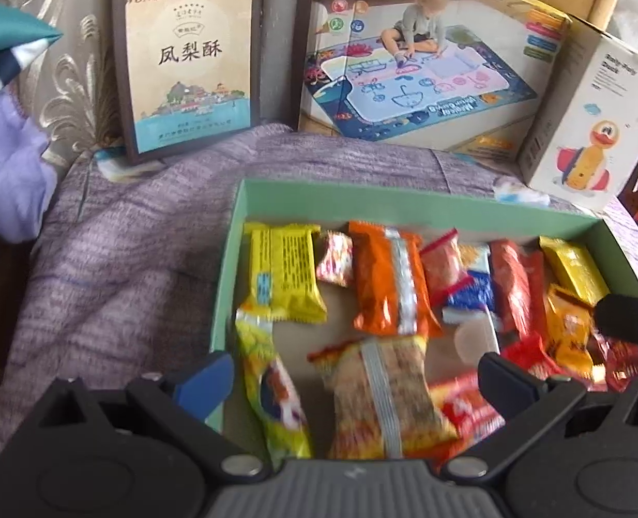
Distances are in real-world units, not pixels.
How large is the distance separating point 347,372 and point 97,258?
0.785ft

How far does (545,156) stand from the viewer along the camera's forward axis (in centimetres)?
41.4

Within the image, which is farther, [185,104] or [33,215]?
[185,104]

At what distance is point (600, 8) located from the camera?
33.7 centimetres

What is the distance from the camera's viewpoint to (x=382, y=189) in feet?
1.04

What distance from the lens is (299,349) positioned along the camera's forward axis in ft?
0.90

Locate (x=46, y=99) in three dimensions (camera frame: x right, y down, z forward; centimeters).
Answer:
(-29.8, -16.9, 31.1)

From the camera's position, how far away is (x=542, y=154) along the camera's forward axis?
0.42m

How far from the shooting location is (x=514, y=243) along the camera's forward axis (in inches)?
14.06

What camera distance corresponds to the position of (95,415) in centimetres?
7.0

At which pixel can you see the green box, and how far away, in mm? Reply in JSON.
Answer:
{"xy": [350, 196], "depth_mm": 323}

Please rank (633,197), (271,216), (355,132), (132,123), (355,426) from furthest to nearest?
(633,197) > (355,132) > (132,123) > (271,216) > (355,426)

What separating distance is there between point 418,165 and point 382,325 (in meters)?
0.25

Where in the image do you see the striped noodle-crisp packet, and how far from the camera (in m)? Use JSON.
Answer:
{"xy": [383, 403], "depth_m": 0.201}

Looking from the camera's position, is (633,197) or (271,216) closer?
(271,216)

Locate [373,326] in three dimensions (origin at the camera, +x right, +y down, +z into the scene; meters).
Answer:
(0.039, 0.049, 0.276)

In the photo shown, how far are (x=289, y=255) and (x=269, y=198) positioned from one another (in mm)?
55

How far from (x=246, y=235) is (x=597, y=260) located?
1.192ft

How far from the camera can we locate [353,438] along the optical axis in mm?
197
